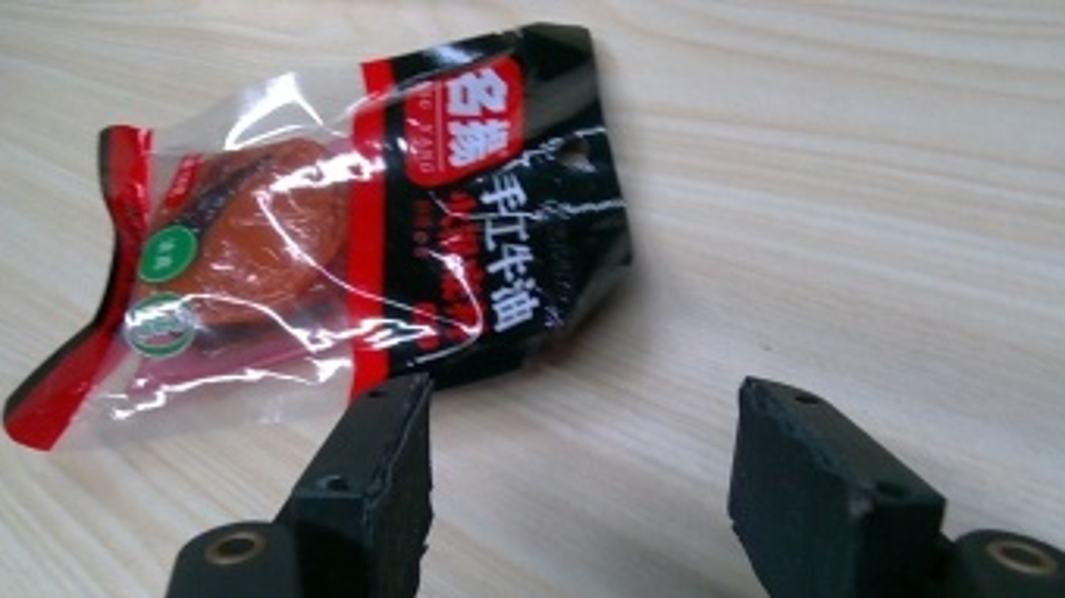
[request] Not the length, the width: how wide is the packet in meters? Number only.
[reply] 0.13
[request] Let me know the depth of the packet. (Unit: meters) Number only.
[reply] 0.17
